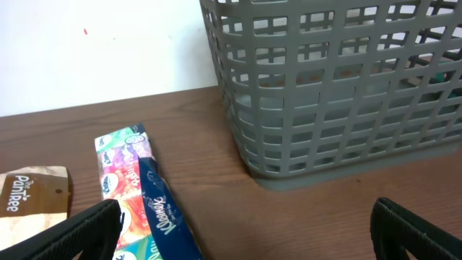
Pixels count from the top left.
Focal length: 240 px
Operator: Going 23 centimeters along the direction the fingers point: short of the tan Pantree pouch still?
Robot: no
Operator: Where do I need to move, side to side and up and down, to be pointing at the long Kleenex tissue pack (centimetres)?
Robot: left: 6.6, then down: 10.0
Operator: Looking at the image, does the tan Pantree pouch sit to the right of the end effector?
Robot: no
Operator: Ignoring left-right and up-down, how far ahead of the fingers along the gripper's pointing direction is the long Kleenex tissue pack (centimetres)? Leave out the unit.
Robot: 7.2
